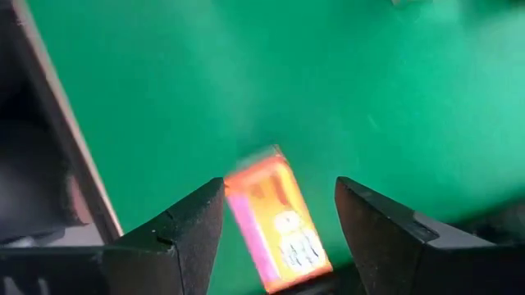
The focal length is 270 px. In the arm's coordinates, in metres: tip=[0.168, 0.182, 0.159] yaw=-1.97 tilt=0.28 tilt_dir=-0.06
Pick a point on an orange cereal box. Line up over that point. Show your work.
Orange cereal box: at (279, 221)
Spot straight below the gripper: (287, 172)
Gap right in the image ≈ -0.004 m
Gap up in the image ≈ -0.028 m
Image right, in the arm's axes = (cos(yaw), sin(yaw)) = (cos(-1.97), sin(-1.97)) = (-0.389, -0.921)
Image up, in the arm's axes = (-sin(yaw), cos(yaw)) = (0.921, -0.389)
Move = gap right * image right + gap up * image up = -0.004 * (-0.389, -0.921) + (-0.028) * (0.921, -0.389) = (-0.024, 0.015) m
Target = tip + move = (0.168, 0.182) + (-0.024, 0.015) = (0.144, 0.197) m
Length of the move = sqrt((-0.024)^2 + 0.015^2) = 0.028 m
Lined up to begin with (within 0.02 m)? 0.028 >= 0.02, so no
